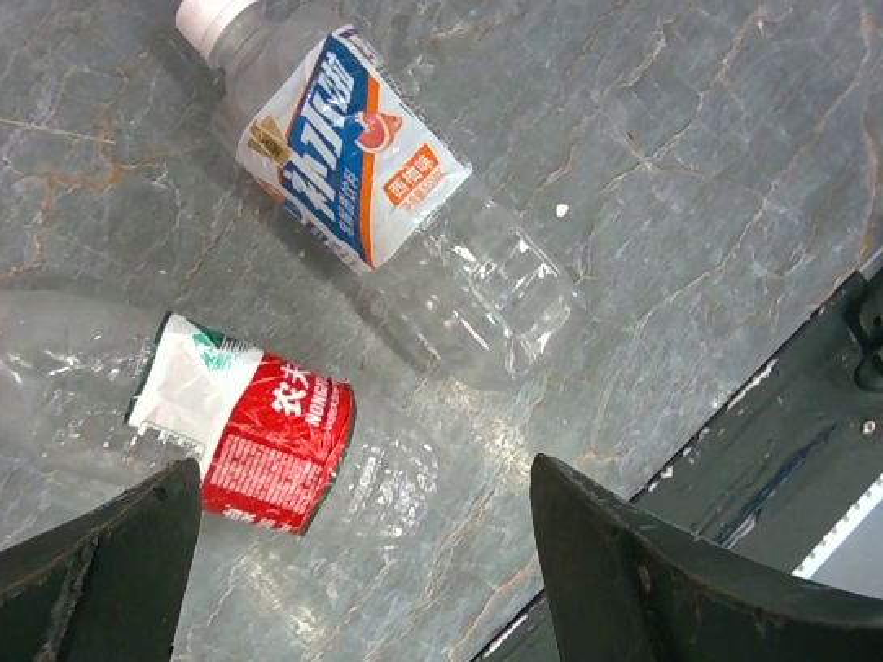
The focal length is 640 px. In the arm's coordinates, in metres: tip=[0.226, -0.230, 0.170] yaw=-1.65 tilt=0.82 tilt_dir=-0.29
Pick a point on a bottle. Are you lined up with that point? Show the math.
Bottle: pixel (111, 392)
Where the gripper would land, going straight down: (307, 425)
Offset right in the image ≈ -0.072 m
Offset up in the image ≈ 0.014 m
Image right, in the arm's axes = (cos(yaw), sin(yaw)) = (cos(-1.65), sin(-1.65)) = (-0.079, -0.997)
Image up, in the arm's axes = (-sin(yaw), cos(yaw)) = (0.997, -0.079)
Move = offset right × image right + offset up × image up = -0.072 × (-0.079, -0.997) + 0.014 × (0.997, -0.079) = (0.020, 0.071) m
Goal = tip + move = (0.226, -0.230) + (0.020, 0.071) = (0.246, -0.159) m
Distance to move = √(0.020² + 0.071²) = 0.074 m
Lined up (within 0.02 m)? 0.074 ≥ 0.02, so no
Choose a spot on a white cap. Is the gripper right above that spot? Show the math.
White cap: pixel (202, 23)
Where the gripper would land, going straight down: (307, 425)
Offset right in the image ≈ -0.037 m
Offset up in the image ≈ 0.151 m
Image right, in the arm's axes = (cos(yaw), sin(yaw)) = (cos(-1.65), sin(-1.65)) = (-0.079, -0.997)
Image up, in the arm's axes = (-sin(yaw), cos(yaw)) = (0.997, -0.079)
Move = offset right × image right + offset up × image up = -0.037 × (-0.079, -0.997) + 0.151 × (0.997, -0.079) = (0.153, 0.025) m
Goal = tip + move = (0.226, -0.230) + (0.153, 0.025) = (0.379, -0.205) m
Distance to move = √(0.153² + 0.025²) = 0.155 m
Lined up (within 0.02 m)? 0.155 ≥ 0.02, so no
